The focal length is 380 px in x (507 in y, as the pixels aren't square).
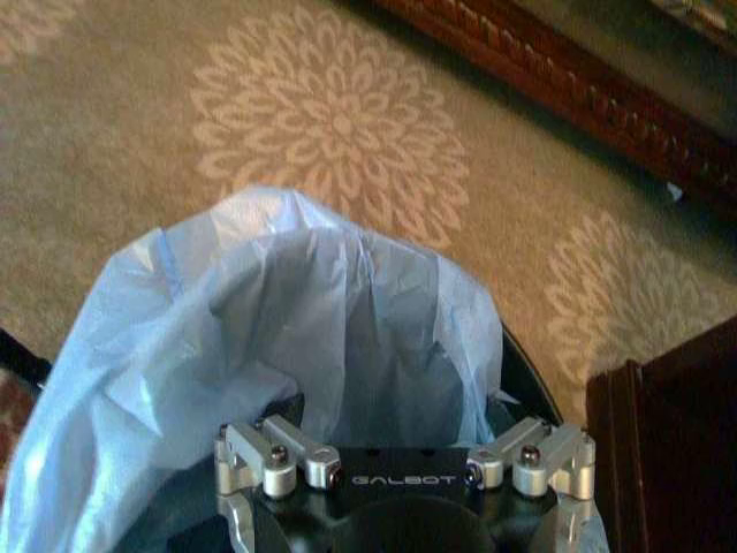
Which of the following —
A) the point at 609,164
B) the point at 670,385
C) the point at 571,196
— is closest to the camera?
the point at 670,385

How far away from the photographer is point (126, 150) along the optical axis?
47.4 centimetres

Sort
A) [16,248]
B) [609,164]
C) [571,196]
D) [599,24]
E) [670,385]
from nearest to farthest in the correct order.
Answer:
[16,248], [670,385], [599,24], [571,196], [609,164]

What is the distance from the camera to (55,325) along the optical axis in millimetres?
375

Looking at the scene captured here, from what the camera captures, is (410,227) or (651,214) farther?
(651,214)

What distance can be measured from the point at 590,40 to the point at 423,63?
0.286 m

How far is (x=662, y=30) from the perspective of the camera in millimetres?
550

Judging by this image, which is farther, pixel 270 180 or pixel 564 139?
pixel 564 139

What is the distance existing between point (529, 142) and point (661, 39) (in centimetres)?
22.6

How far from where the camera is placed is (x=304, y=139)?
0.570 metres

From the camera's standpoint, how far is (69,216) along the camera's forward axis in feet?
1.382

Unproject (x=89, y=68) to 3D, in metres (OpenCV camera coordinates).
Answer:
(-0.386, -0.220, 0.506)

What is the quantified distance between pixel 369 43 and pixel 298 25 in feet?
0.431

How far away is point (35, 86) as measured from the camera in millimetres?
470

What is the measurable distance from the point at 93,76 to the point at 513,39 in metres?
0.618

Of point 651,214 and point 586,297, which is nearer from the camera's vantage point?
point 586,297

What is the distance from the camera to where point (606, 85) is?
2.007 ft

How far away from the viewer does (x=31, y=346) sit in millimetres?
362

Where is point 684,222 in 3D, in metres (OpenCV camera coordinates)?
(0.668, -0.098, 0.793)

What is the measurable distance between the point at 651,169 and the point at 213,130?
74.2 cm

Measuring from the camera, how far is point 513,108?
2.482 ft

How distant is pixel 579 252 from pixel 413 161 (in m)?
0.318

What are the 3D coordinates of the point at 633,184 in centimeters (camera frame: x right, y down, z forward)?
(55.4, -15.7, 78.7)
